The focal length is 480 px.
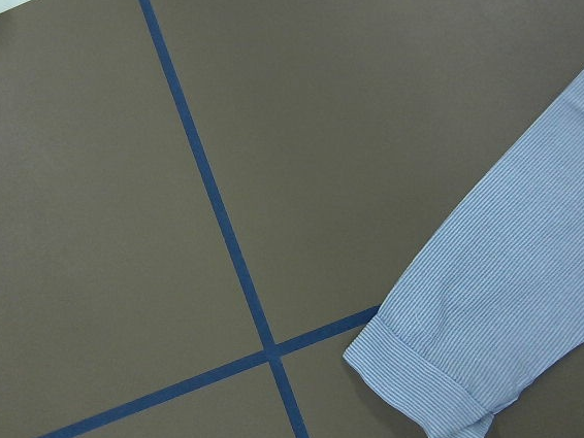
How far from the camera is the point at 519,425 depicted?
368 millimetres

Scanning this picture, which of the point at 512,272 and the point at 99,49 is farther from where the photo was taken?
the point at 99,49

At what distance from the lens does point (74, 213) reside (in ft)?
1.39

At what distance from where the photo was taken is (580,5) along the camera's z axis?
417 mm

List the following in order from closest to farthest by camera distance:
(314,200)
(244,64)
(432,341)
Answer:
1. (432,341)
2. (314,200)
3. (244,64)

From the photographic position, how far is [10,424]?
0.40m

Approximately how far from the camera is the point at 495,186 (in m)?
0.40

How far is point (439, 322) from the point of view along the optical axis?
0.38m

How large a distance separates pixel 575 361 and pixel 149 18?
1.540 feet

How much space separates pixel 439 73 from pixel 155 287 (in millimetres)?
305

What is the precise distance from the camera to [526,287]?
15.07 inches

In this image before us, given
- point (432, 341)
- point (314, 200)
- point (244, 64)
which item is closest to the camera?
point (432, 341)

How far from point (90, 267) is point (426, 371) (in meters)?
0.29

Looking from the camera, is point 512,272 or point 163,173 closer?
point 512,272

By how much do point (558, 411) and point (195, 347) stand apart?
0.28 metres

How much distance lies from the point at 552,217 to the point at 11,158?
18.61 inches

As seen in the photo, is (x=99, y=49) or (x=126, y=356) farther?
(x=99, y=49)

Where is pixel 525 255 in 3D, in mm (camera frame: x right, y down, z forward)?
(186, 29, 386)

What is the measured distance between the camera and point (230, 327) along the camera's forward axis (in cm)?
39.5

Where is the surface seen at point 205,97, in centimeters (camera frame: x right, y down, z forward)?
(-7.8, -11.0, 43.1)

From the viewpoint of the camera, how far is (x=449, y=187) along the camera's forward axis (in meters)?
0.40

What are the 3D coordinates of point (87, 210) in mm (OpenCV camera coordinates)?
(-181, -7, 422)

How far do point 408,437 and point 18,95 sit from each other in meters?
0.46
